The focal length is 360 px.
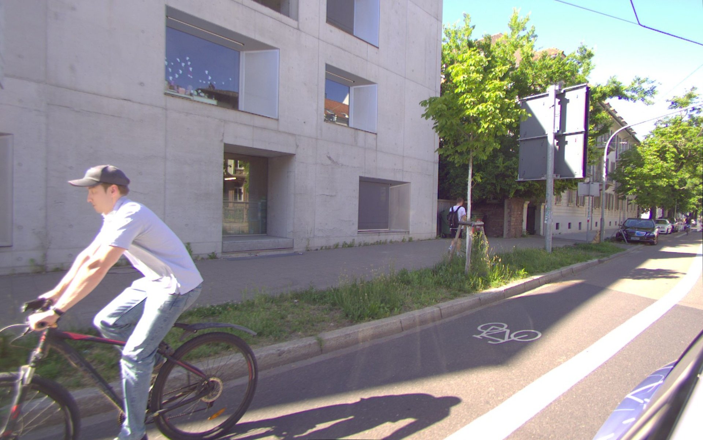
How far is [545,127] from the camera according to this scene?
45.0 ft

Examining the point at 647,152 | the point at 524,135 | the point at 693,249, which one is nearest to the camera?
the point at 524,135

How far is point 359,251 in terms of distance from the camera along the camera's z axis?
12.2m

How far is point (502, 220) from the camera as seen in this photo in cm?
2102

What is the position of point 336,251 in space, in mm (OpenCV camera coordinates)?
(-349, 1132, 12077)

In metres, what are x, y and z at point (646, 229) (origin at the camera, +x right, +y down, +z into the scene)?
(17.22, 0.75, 20.90)

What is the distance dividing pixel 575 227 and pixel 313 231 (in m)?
24.5

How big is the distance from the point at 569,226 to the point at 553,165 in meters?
17.0

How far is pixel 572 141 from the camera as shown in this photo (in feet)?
42.6

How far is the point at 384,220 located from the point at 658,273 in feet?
29.0

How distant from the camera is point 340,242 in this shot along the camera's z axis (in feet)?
43.3

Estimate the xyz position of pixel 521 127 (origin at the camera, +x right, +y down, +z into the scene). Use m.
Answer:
(6.95, -3.37, 14.41)

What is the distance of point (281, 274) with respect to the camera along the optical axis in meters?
7.96

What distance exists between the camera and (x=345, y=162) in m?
13.2

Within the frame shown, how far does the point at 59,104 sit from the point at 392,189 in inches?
456

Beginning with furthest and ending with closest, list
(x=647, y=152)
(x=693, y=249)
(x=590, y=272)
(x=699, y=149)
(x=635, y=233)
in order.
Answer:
(x=699, y=149) > (x=647, y=152) > (x=635, y=233) > (x=693, y=249) > (x=590, y=272)

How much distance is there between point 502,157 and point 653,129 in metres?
20.8

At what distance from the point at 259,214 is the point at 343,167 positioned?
3.40 metres

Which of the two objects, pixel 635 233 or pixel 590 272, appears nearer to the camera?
pixel 590 272

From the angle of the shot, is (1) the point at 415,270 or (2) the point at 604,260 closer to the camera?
(1) the point at 415,270

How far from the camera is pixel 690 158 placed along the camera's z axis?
99.7ft

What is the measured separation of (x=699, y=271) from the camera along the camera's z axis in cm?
1019

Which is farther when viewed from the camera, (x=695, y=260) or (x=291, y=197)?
(x=695, y=260)
